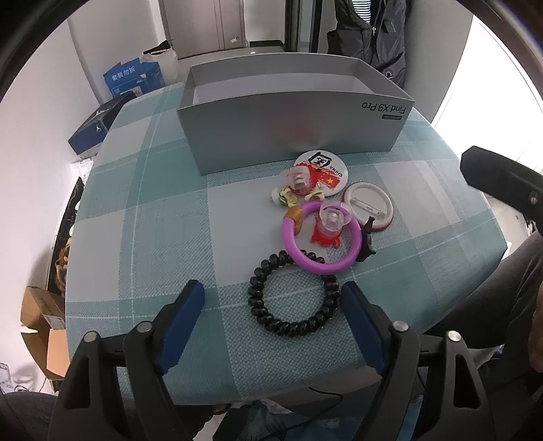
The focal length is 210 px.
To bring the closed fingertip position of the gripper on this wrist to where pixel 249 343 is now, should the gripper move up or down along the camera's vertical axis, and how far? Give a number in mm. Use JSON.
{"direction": "down", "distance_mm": 28}

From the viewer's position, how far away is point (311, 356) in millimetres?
100

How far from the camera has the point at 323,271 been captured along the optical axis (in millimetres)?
110

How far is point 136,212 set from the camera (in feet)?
0.462

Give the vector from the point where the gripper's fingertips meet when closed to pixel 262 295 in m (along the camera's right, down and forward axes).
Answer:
(-0.005, 0.002, -0.014)

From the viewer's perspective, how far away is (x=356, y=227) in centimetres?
12.3

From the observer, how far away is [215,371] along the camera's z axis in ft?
0.312

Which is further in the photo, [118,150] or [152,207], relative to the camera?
[118,150]

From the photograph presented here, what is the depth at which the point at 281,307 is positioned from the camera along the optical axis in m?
0.114

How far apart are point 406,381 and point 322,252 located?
0.094m

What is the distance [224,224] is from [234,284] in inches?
1.64

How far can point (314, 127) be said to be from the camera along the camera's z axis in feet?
0.450

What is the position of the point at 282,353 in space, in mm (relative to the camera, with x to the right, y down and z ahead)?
(6, 68, 101)

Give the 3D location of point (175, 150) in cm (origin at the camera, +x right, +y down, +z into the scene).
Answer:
(-8.9, -7.5, 17.1)

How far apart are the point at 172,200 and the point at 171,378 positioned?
0.125 m

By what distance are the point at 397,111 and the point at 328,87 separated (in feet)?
0.323

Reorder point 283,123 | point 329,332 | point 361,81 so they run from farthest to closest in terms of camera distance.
point 361,81, point 283,123, point 329,332

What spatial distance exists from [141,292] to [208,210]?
0.243 ft

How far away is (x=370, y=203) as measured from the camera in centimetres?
14.4

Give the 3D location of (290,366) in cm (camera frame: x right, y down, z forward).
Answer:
(1.0, 7.4, 9.8)

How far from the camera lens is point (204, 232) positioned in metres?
0.135

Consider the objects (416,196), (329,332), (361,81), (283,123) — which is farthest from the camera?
(361,81)

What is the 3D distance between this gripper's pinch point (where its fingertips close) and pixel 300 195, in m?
0.063

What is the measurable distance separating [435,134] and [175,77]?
5.282 feet

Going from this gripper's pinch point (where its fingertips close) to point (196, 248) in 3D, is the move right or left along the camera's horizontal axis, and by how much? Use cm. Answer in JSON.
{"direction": "left", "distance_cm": 4.8}

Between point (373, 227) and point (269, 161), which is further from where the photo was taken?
point (269, 161)

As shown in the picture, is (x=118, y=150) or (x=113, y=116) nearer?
(x=118, y=150)
